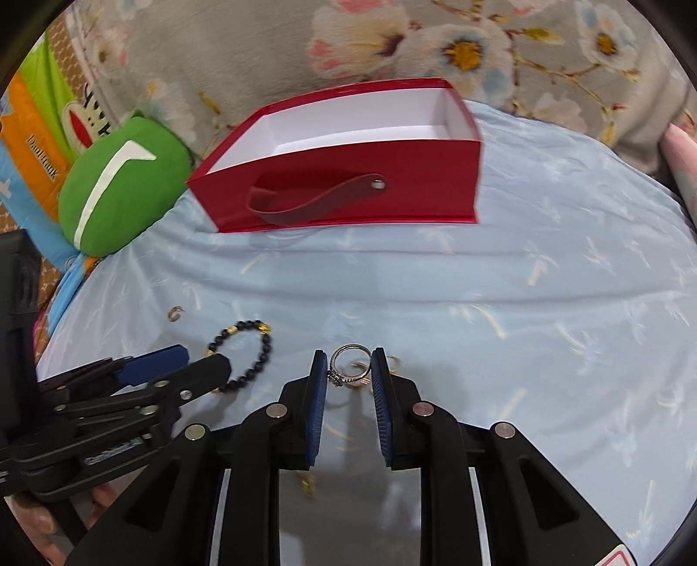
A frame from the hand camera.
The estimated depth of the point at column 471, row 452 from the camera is 2.5in.
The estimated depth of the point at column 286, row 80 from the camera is 14.4in.
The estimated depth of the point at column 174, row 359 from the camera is 6.3in.
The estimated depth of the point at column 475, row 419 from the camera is 5.2in.
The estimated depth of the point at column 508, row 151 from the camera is 12.0in.
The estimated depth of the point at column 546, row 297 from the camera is 6.9in.
